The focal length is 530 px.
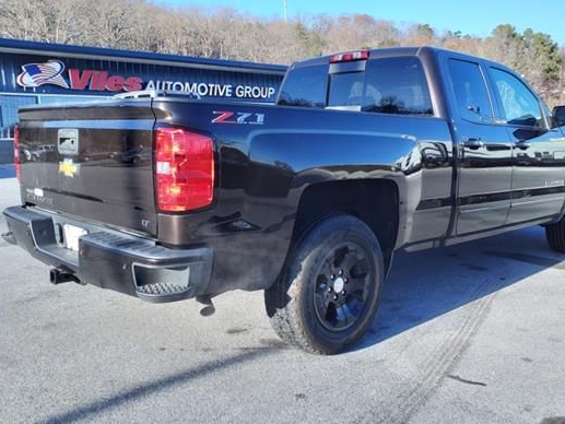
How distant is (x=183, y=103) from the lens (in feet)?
8.56

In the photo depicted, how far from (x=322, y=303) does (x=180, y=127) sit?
1497 mm

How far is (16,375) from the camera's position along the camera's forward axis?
10.7 feet

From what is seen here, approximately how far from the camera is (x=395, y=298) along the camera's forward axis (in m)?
4.59

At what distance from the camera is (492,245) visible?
21.7ft

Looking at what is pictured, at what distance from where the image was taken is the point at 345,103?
15.1ft

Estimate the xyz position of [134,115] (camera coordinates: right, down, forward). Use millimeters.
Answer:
(-761, -500, 2772)

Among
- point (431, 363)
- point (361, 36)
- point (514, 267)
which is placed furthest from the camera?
point (361, 36)

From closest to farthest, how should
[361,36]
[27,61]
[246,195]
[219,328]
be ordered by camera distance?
[246,195]
[219,328]
[27,61]
[361,36]

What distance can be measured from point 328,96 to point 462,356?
251 cm

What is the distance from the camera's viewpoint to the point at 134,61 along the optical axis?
22775 mm

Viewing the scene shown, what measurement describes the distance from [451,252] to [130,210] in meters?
4.37

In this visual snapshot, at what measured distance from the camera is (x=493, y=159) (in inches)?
174

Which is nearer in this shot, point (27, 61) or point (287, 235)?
point (287, 235)

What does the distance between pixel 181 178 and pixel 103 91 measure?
21.9m

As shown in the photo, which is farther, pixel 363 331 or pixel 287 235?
pixel 363 331

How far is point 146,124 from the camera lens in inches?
106

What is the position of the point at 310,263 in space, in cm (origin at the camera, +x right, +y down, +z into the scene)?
(17, 31, 321)

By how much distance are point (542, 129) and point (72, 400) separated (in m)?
4.67

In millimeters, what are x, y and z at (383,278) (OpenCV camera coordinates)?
(709, 466, 3728)

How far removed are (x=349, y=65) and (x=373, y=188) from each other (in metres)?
1.42

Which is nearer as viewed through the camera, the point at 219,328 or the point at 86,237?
the point at 86,237

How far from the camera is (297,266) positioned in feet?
10.5
